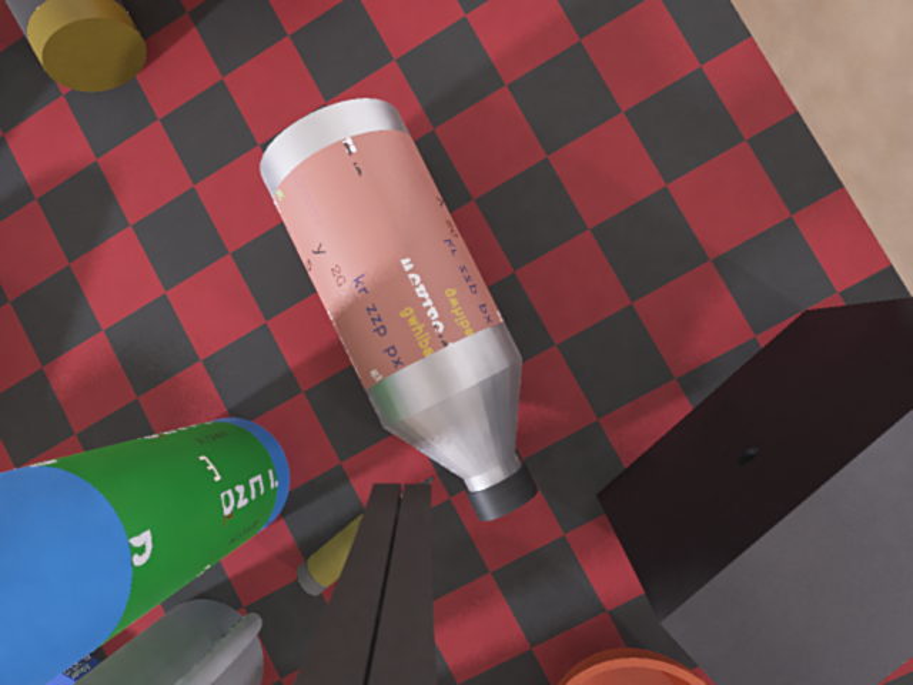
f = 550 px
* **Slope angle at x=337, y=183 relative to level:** 1°
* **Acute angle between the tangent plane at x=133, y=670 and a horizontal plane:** 90°
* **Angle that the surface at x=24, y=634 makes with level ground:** 64°
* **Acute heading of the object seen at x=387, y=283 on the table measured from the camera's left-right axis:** 63°
